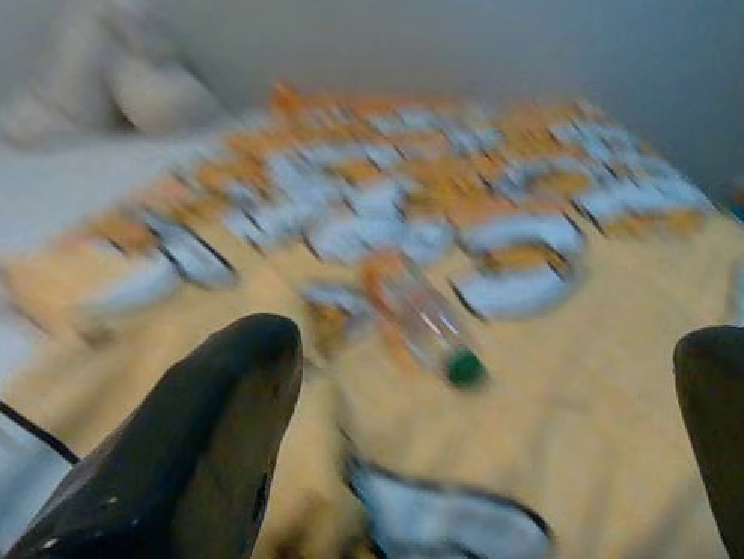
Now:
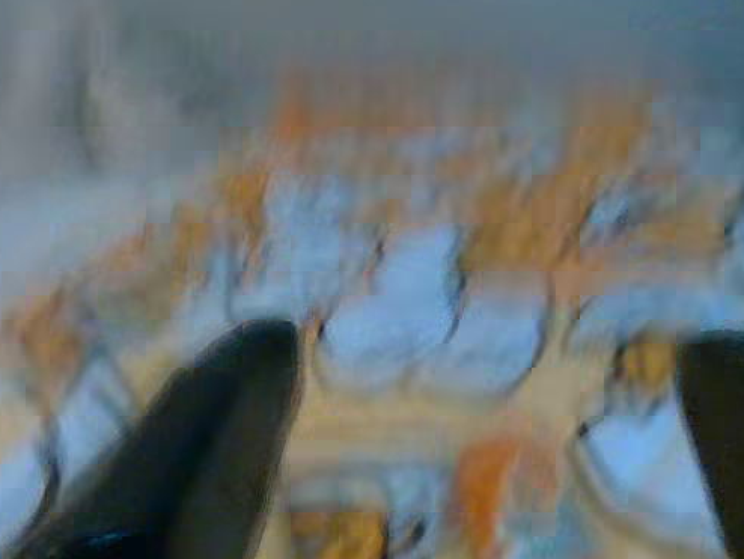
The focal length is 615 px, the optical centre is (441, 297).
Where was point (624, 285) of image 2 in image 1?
[500, 227]
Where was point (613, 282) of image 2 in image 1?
[494, 225]
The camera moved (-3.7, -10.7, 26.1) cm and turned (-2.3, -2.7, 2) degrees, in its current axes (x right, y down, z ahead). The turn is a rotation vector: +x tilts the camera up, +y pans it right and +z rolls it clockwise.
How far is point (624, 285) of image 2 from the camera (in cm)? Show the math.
Same point in image 1: (500, 227)
Lens distortion: small
Corrected for the turn = (500, 227) rotated by (2.3, 2.7, -2) degrees = (527, 199)
Disparity in x = 527 − 624 = -97 px
Pixels from centre = 527 − 441 = 86 px
Depth = (focal length × move right − pixels from centre × move ahead) / disparity = (615 × (-3.7) − 86 × 26.1) / (-97) = (-2275.5 − 2244.6) / (-97) = -4520.1 / (-97) = 46.6 cm
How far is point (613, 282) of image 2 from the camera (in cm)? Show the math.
Same point in image 1: (494, 225)
Lens distortion: small
Corrected for the turn = (494, 225) rotated by (2.3, 2.7, -2) degrees = (521, 197)
Disparity in x = 521 − 613 = -92 px
Pixels from centre = 521 − 441 = 80 px
Depth = (focal length × move right − pixels from centre × move ahead) / disparity = (615 × (-3.7) − 80 × 26.1) / (-92) = (-2275.5 − 2088) / (-92) = -4363.5 / (-92) = 47.4 cm
